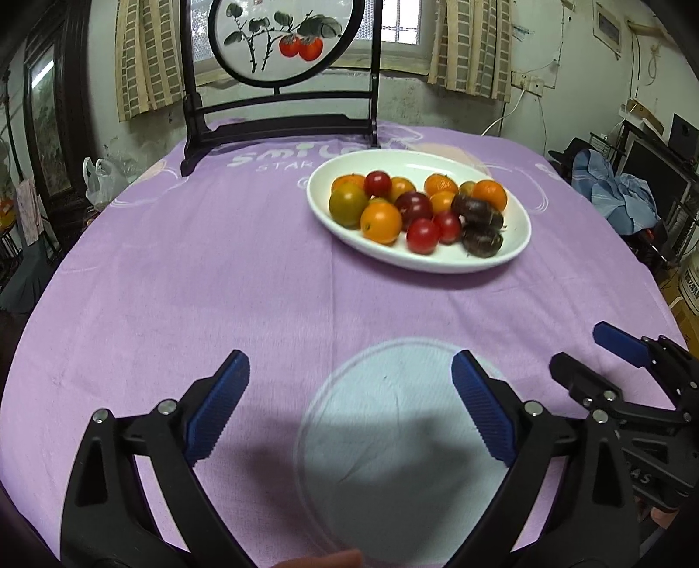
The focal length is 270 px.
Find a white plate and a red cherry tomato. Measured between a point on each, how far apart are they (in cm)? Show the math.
White plate: at (409, 164), depth ≈ 36.0 cm
Red cherry tomato: at (423, 233), depth ≈ 22.4 cm
Gap in the image plane ≈ 12.8 cm
Depth gap = 36.0 - 22.4 = 13.6 cm
Straight-line distance = √(gap in the image plane² + depth gap²) = √(12.8² + 13.6²) = 18.7 cm
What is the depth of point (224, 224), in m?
0.272
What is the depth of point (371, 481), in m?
0.118
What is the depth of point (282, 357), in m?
0.173
